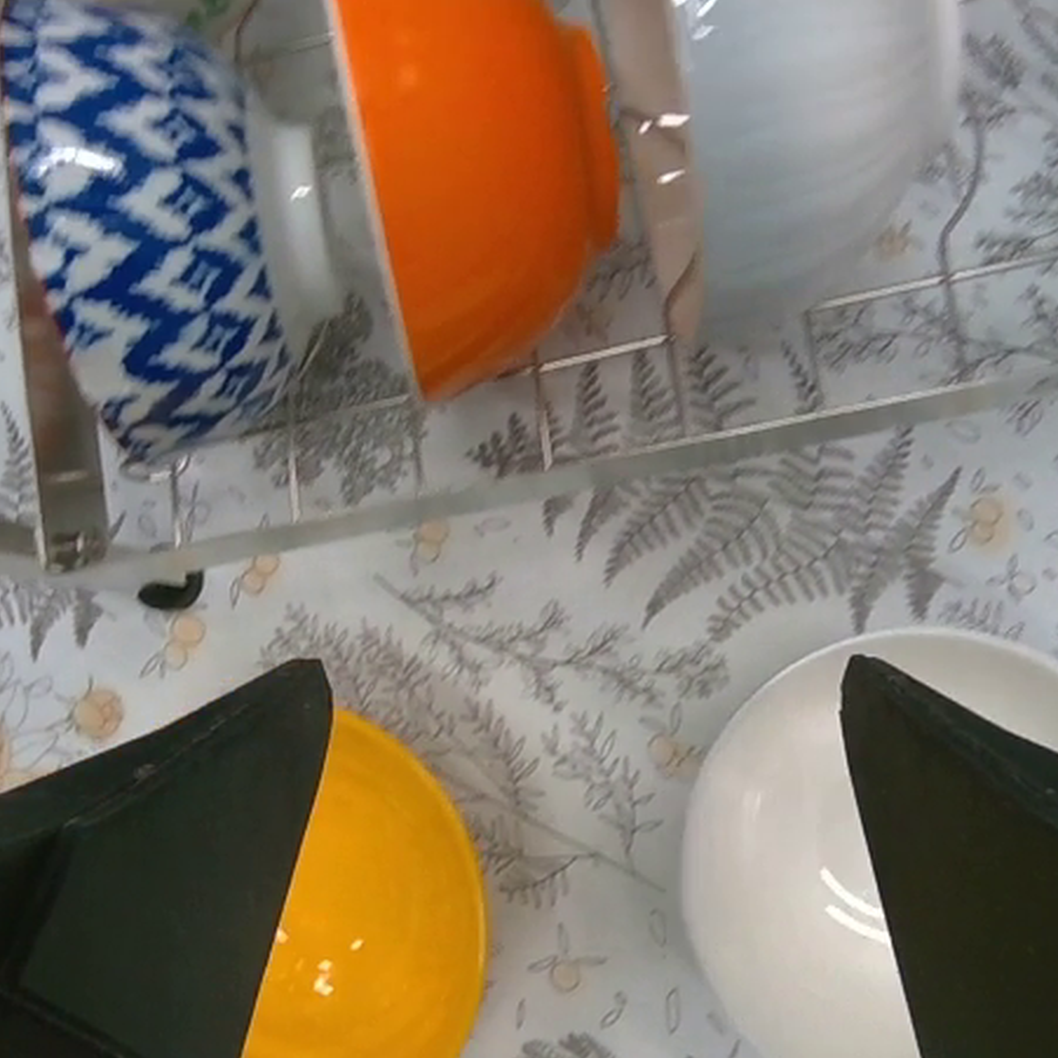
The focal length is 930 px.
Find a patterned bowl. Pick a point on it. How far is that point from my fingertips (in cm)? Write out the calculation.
Where the fingertips would meet: at (583, 680), depth ≈ 14.9 cm
Patterned bowl: at (165, 198), depth ≈ 19.4 cm
Ahead = object depth - fingertip depth = 19.4 - 14.9 = 4.5 cm
Right of the fingertips ≈ -8.9 cm
Down from the fingertips ≈ -9.6 cm
Distance = √(ahead² + right² + down²) = √(4.5² + (-8.9)² + (-9.6)²) = 13.8 cm
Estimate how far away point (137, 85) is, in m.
0.193
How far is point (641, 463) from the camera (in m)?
0.292
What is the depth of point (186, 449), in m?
0.240
